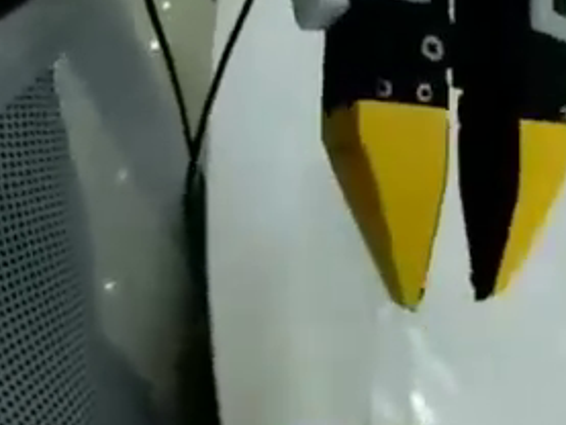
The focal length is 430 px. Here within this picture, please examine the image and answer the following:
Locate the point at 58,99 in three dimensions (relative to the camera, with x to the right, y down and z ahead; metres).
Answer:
(-0.121, -0.059, 0.203)

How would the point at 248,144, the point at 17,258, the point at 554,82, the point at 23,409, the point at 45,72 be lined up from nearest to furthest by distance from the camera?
the point at 554,82
the point at 23,409
the point at 17,258
the point at 45,72
the point at 248,144

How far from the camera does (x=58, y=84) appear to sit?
20.0cm

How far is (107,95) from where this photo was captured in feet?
0.788

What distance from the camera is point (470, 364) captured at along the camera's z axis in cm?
24.7

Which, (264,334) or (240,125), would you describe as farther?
(240,125)

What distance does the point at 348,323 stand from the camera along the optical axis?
252 mm

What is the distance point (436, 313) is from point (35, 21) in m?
0.290

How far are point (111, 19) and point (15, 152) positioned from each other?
0.342ft

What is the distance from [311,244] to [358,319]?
0.196 feet

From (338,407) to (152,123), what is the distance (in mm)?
213

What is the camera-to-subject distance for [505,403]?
0.758ft

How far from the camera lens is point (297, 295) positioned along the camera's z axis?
0.849ft

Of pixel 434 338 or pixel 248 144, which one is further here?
pixel 248 144

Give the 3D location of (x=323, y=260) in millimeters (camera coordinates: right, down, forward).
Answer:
(26, 31, 280)

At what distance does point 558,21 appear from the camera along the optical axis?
0.087 m

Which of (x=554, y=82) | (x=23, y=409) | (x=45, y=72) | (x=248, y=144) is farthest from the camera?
(x=248, y=144)

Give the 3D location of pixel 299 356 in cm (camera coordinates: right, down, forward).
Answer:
(0.8, 8.0, 23.3)

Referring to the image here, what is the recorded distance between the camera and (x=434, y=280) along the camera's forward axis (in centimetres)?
28.6

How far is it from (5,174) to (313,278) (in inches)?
7.36

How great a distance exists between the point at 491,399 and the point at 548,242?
0.180m

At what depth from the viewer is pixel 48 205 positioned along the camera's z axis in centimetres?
19.7

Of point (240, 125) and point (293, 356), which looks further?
point (240, 125)
